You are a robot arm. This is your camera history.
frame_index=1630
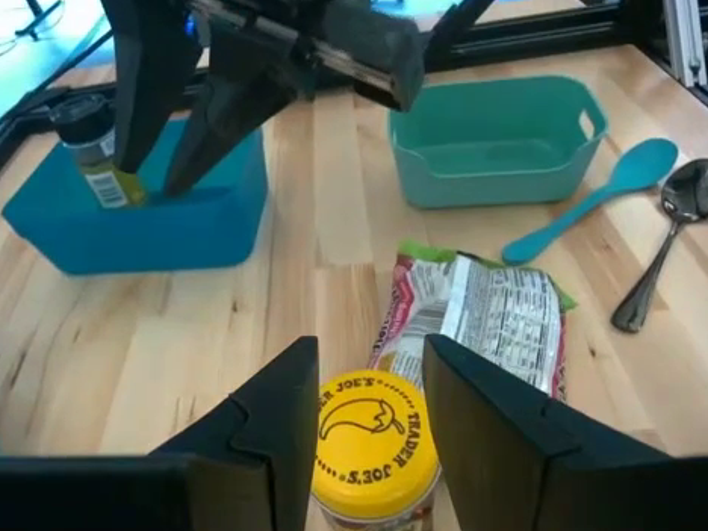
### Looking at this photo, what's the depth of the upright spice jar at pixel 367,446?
153 mm

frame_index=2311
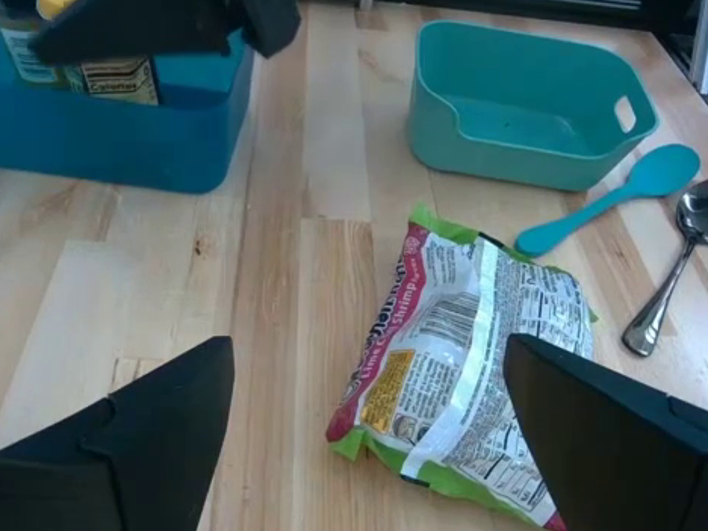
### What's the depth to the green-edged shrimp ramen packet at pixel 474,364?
208 mm

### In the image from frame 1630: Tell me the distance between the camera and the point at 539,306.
272 mm

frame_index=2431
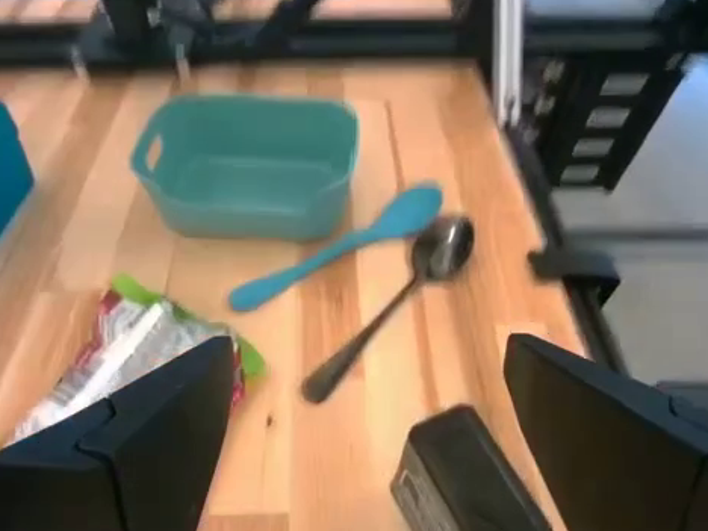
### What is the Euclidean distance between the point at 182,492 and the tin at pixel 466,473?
134 mm

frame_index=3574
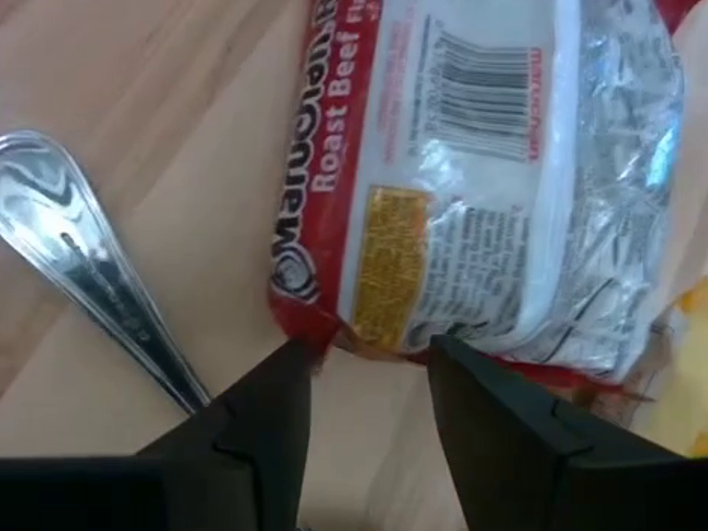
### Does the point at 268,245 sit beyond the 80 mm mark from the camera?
yes

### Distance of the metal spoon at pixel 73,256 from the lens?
103 mm

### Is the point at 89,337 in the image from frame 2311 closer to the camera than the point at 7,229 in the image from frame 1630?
yes

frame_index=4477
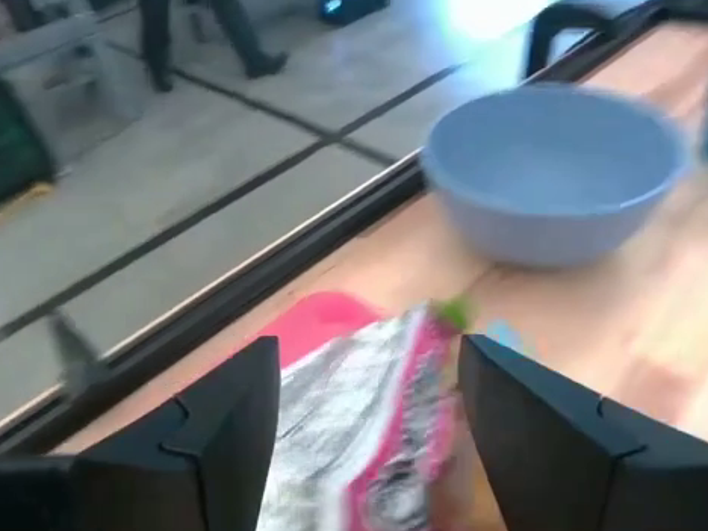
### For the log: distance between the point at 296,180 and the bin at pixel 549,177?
1788 mm

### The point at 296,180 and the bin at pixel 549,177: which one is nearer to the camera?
the bin at pixel 549,177

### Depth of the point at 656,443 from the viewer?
62 mm

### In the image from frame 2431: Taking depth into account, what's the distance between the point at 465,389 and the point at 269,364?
119 mm

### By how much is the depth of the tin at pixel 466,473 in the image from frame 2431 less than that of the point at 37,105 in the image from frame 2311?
61 mm

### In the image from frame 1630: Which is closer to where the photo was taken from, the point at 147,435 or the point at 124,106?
the point at 124,106

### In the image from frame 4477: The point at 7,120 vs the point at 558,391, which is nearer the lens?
the point at 558,391

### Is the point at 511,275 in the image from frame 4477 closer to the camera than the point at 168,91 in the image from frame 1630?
no

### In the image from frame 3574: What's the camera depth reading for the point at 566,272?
115 mm

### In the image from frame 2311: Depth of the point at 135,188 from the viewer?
298 mm

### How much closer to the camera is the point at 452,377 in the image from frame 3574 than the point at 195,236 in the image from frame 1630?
260 mm

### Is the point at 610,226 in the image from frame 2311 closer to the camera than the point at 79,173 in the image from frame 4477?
yes

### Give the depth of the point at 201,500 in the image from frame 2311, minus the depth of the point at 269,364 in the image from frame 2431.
-214 mm

